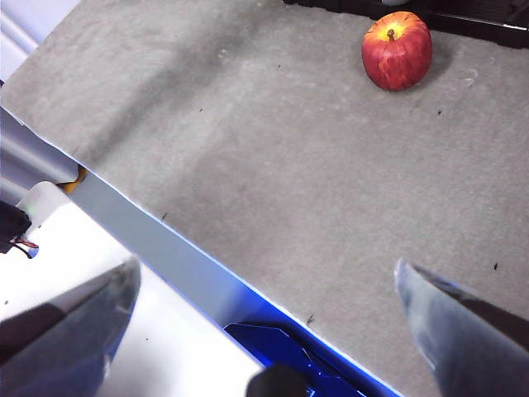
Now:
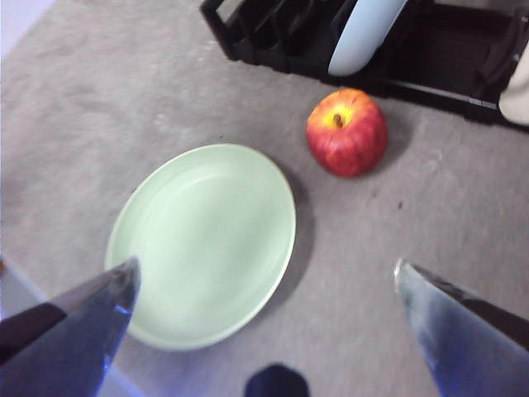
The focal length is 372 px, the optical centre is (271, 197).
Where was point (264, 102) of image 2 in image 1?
[319, 37]
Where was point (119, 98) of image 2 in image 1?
[185, 37]
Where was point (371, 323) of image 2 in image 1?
[411, 200]
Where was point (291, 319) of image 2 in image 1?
[342, 200]
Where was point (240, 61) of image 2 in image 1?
[295, 4]
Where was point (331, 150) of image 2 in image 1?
[385, 58]
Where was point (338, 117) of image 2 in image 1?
[392, 31]
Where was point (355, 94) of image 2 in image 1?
[407, 13]
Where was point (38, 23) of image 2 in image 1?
out of view
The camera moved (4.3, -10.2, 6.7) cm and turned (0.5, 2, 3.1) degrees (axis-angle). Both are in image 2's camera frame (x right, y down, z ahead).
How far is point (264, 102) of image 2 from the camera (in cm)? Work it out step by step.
Match in image 1: (319, 37)
Lens distortion: small
Corrected for the turn = (319, 37) rotated by (-0.5, -2, -3.1) degrees = (297, 39)
Parallax in y = 39 - 102 = -63 px
Pixels from centre = 39 - 197 = -158 px
Depth = (focal length * move down - pixels from centre * move ahead) / parallax = (372 * (-10.2) - (-158) * 6.7) / (-63) = (-3794.4 - (-1058.6)) / (-63) = -2735.8 / (-63) = 43.4 cm
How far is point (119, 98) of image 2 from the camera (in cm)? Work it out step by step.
Match in image 1: (185, 37)
Lens distortion: small
Corrected for the turn = (185, 37) rotated by (-0.5, -2, -3.1) degrees = (163, 45)
Parallax in y = 45 - 98 = -53 px
Pixels from centre = 45 - 197 = -152 px
Depth = (focal length * move down - pixels from centre * move ahead) / parallax = (372 * (-10.2) - (-152) * 6.7) / (-53) = (-3794.4 - (-1018.4)) / (-53) = -2776 / (-53) = 52.4 cm
